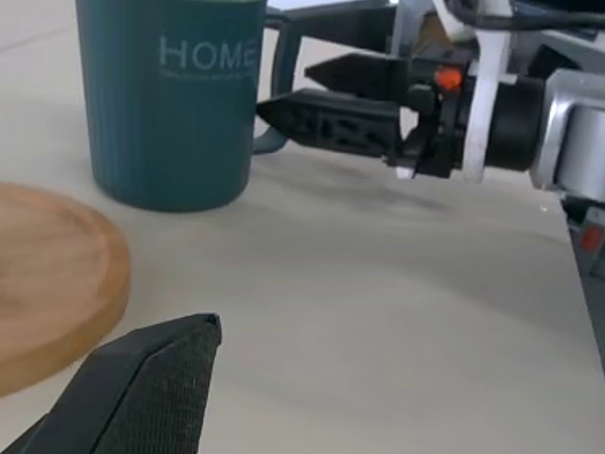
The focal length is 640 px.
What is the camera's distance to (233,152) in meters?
0.332

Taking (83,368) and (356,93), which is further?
(356,93)

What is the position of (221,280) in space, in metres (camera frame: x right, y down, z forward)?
(-0.035, 0.024, 0.288)

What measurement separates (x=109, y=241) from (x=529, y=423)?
18.3 cm

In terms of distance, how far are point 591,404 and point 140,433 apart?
218 mm

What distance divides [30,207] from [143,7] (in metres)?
0.098

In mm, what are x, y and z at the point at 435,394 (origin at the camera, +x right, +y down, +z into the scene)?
(50, 64, 236)

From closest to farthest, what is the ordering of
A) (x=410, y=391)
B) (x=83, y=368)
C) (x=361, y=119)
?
1. (x=83, y=368)
2. (x=410, y=391)
3. (x=361, y=119)

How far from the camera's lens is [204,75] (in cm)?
30.2

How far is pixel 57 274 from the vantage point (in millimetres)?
254

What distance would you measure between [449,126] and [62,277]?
0.635 feet

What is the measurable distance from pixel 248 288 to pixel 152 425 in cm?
20.8

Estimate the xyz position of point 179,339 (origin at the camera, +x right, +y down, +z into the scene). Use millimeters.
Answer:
(-16, 15, 88)

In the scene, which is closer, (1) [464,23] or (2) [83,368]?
(2) [83,368]

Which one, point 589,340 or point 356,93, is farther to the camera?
point 356,93

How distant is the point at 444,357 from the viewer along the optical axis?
25.7 cm

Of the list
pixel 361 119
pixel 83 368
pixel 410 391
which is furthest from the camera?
pixel 361 119

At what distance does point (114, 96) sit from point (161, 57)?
3.1 centimetres

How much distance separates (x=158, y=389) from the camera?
7.9 centimetres

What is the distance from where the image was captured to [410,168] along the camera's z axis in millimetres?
343

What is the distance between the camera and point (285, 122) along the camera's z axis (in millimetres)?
360

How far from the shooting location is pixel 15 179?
0.349 meters

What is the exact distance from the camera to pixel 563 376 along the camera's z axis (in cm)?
25.2
